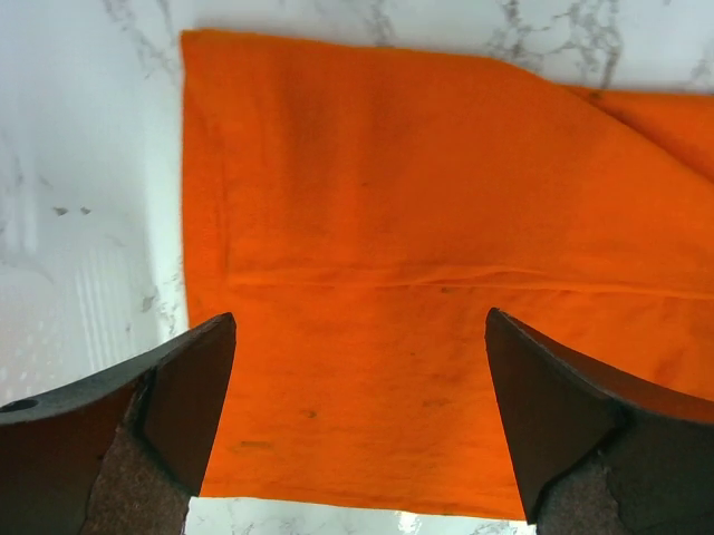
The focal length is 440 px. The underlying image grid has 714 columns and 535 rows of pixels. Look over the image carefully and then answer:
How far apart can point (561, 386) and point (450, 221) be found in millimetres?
157

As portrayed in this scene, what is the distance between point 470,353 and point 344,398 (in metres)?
0.086

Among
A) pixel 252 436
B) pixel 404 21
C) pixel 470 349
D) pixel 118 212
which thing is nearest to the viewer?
pixel 404 21

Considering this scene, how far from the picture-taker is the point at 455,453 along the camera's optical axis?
0.303 metres

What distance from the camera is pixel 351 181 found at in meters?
0.232

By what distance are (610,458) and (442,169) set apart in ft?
0.583

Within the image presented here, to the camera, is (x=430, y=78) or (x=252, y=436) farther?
(x=252, y=436)

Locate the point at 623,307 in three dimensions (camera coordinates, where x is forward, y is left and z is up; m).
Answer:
(0.260, -0.156, -0.022)

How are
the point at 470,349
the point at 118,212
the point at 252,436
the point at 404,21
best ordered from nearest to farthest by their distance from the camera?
the point at 404,21 < the point at 118,212 < the point at 470,349 < the point at 252,436

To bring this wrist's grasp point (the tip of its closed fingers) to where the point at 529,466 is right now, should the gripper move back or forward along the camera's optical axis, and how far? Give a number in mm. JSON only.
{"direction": "back", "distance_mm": 38}

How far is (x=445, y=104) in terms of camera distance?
218mm

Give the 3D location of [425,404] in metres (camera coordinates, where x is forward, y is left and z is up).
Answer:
(0.287, -0.041, -0.089)

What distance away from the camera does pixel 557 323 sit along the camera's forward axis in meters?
0.264

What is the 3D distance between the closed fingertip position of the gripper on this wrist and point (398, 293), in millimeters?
110

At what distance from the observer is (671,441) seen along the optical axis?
6.0 centimetres

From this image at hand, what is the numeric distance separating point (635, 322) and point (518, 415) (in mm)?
191

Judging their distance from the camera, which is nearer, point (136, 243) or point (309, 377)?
point (136, 243)

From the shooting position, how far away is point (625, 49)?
0.212 metres

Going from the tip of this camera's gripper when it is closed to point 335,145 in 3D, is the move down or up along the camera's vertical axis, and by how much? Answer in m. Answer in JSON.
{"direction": "up", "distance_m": 0.082}

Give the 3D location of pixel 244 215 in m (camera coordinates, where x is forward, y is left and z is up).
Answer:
(0.237, 0.064, 0.029)

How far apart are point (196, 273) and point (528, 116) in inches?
7.77

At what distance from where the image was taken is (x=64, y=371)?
273 millimetres

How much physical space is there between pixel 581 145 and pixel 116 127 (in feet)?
0.780

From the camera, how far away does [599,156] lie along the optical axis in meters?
0.225

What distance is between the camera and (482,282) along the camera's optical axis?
0.253 m

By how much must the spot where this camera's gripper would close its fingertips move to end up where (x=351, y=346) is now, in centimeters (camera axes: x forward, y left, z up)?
(12.0, 0.5, -2.9)
